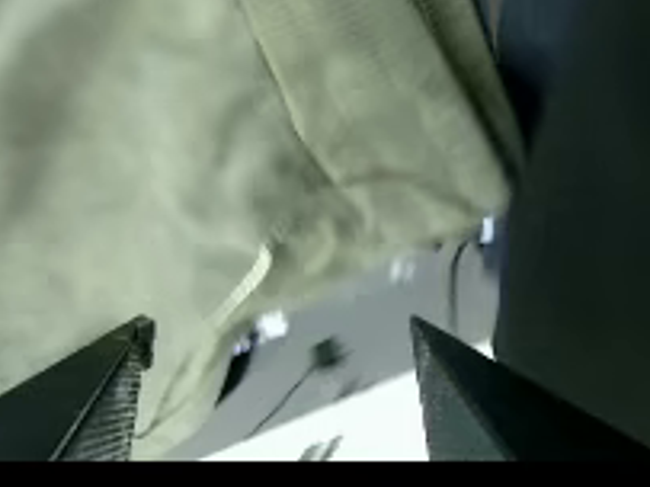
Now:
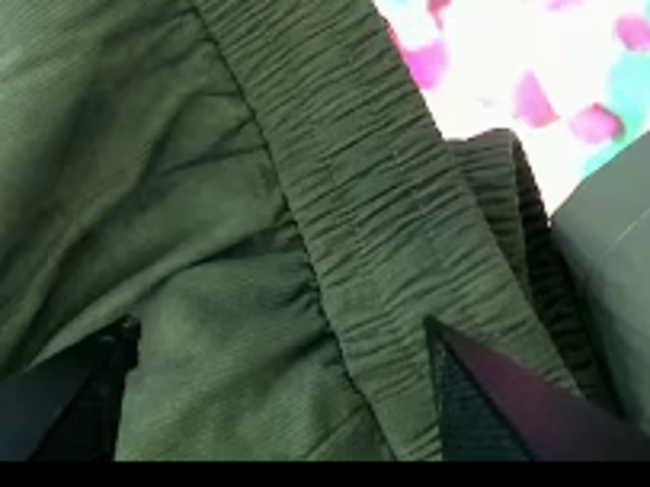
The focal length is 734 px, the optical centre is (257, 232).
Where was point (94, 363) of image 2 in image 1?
on the gripper
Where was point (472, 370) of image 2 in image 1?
on the gripper
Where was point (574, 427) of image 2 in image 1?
on the gripper
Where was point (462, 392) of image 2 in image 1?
on the gripper
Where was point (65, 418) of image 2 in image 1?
on the gripper
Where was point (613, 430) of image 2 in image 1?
on the gripper
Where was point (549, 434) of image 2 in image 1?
on the gripper
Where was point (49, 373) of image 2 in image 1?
on the gripper
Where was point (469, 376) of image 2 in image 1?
on the gripper
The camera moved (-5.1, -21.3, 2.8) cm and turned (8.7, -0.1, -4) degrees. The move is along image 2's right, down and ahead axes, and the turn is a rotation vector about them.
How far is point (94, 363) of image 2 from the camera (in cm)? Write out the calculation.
Same point in image 1: it moves with the camera, so can't triangulate
Depth by eye ≈ 13.9 cm
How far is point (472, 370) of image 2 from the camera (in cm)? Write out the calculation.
Same point in image 1: it moves with the camera, so can't triangulate
Depth by eye ≈ 13.7 cm
